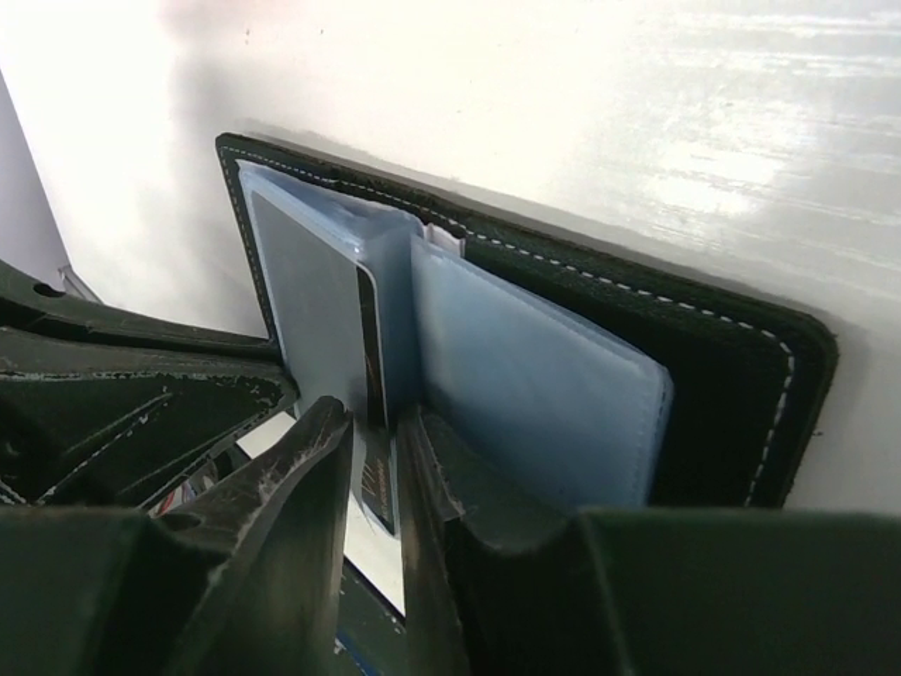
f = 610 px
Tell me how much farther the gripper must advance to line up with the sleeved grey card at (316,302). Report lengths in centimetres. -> Close to 2.3 centimetres.
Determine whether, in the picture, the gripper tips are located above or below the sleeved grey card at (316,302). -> The gripper tips appear below the sleeved grey card at (316,302) in the picture.
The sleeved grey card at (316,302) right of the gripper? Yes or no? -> no
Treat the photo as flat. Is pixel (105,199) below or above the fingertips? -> In the photo, pixel (105,199) is above the fingertips.
